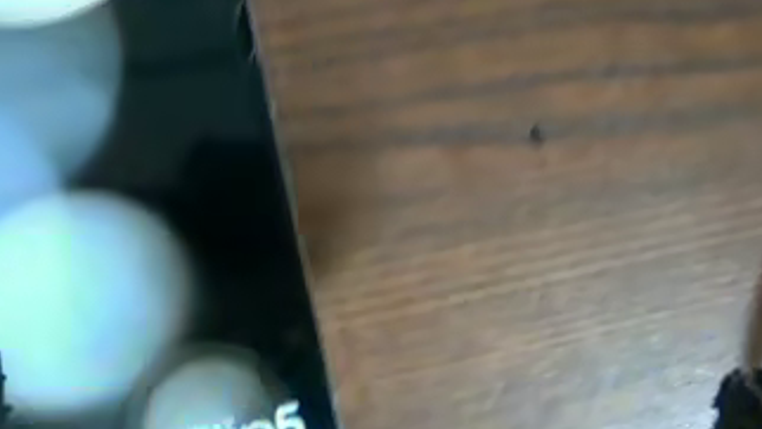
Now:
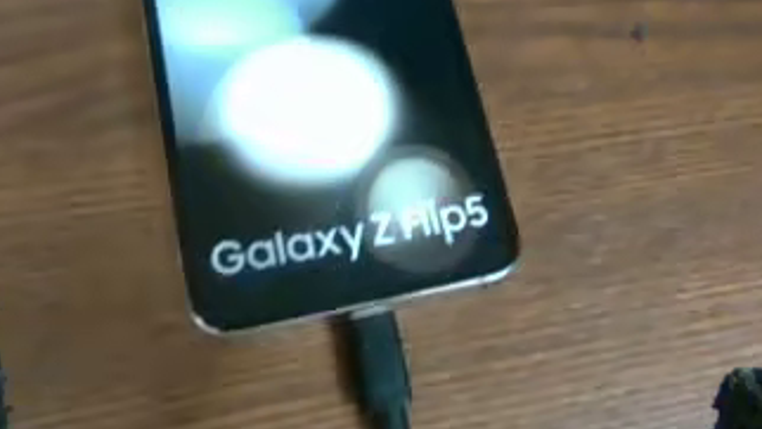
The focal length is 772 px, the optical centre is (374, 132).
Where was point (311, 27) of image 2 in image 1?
[69, 179]
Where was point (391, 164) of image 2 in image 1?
[175, 371]
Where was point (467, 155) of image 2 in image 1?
[280, 347]
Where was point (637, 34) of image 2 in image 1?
[536, 135]
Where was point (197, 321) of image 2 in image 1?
out of view
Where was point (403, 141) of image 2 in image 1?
[192, 337]
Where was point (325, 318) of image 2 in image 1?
out of view
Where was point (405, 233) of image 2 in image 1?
out of view
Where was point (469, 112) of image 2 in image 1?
[288, 288]
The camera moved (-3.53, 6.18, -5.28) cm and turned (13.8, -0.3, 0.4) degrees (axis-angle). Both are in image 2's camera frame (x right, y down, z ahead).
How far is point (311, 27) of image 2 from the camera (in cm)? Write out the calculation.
In image 1: (69, 179)
Lens distortion: small
Corrected for the turn = (69, 179) rotated by (-13.8, 0.3, -0.4) degrees = (61, 374)
Disparity in y = 374 - 27 = 347 px
Pixels from centre = 374 - 132 = 242 px
Depth = (focal length * move down - pixels from centre * move ahead) / disparity = (772 * 6.18 - 242 * (-5.28)) / 347 = (4770.96 - (-1277.76)) / 347 = 6048.72 / 347 = 17.4 cm
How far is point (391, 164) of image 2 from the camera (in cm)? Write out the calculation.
In image 1: (175, 371)
Lens distortion: small
Corrected for the turn = (175, 371) rotated by (-13.8, 0.3, -0.4) degrees = (159, 597)
Disparity in y = 597 - 164 = 433 px
Pixels from centre = 597 - 132 = 465 px
Depth = (focal length * move down - pixels from centre * move ahead) / disparity = (772 * 6.18 - 465 * (-5.28)) / 433 = (4770.96 - (-2455.2)) / 433 = 7226.16 / 433 = 16.7 cm
